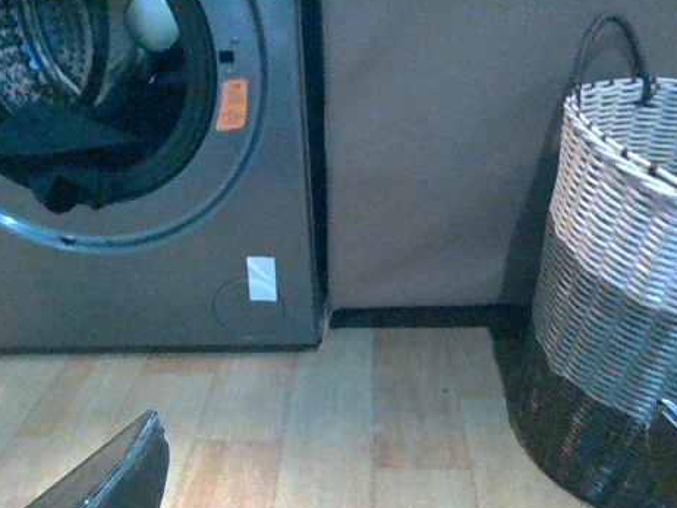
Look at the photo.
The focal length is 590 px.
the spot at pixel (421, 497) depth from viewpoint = 70 cm
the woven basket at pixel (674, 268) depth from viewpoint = 51 cm
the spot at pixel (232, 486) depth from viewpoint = 72 cm
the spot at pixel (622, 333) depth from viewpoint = 57 cm
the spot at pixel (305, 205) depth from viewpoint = 80 cm
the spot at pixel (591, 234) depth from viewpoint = 58 cm
